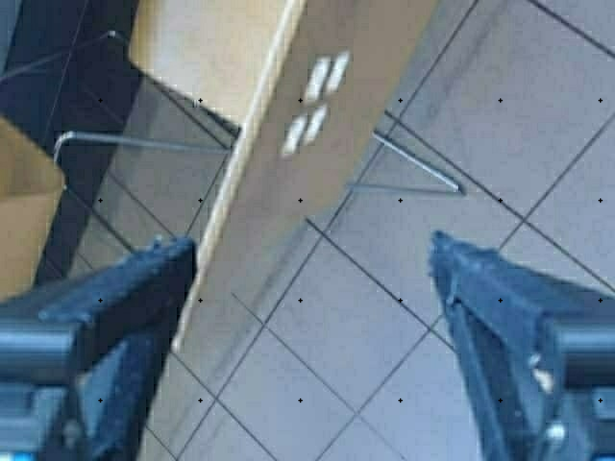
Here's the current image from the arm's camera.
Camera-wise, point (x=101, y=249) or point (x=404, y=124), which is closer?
point (x=404, y=124)

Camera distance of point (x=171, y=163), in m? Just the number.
1.38

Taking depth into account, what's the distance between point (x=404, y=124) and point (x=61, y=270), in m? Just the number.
1.07

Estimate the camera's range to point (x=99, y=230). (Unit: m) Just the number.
1.55

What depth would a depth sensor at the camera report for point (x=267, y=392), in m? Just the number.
1.42

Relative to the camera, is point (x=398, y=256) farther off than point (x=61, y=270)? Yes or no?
No.

